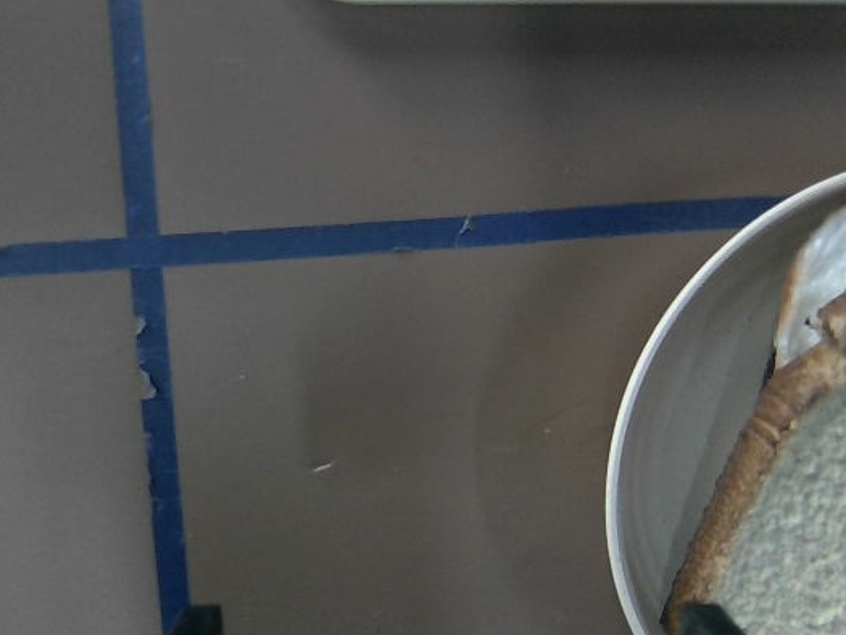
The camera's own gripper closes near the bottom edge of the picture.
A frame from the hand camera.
Along the hand's own axes, what displacement gets it to the bread crust @ x=821, y=369?
10.5cm right / 4.9cm up / 4.5cm forward.
